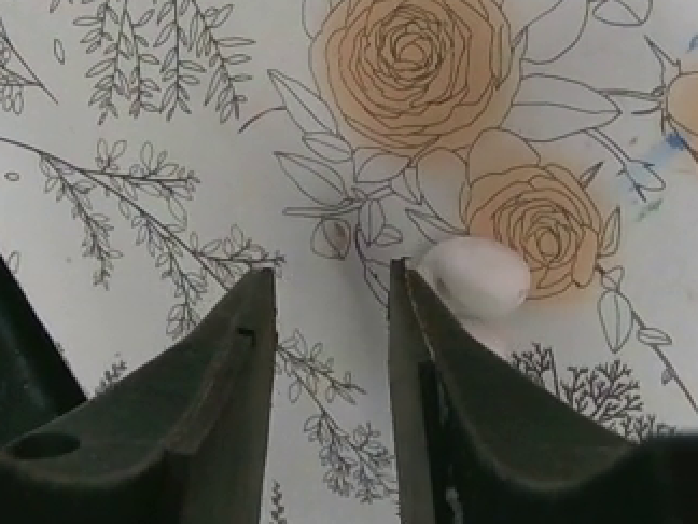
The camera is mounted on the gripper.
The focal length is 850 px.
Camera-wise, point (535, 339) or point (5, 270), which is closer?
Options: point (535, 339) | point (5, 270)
point (535, 339)

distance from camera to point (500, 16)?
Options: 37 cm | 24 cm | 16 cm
16 cm

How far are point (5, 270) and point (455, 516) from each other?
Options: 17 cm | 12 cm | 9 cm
17 cm

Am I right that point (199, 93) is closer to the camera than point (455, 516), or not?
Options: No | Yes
No

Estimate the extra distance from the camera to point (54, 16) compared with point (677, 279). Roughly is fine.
3 cm

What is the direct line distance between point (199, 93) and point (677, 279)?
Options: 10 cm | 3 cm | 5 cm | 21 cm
10 cm

